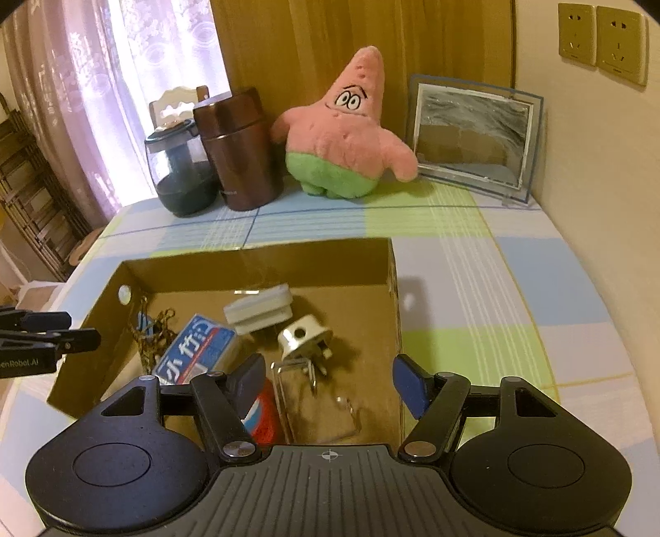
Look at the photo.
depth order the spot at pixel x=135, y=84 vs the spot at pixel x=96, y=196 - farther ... The spot at pixel x=96, y=196
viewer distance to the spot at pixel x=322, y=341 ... 25.7 centimeters
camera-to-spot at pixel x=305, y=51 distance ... 39.9 centimeters
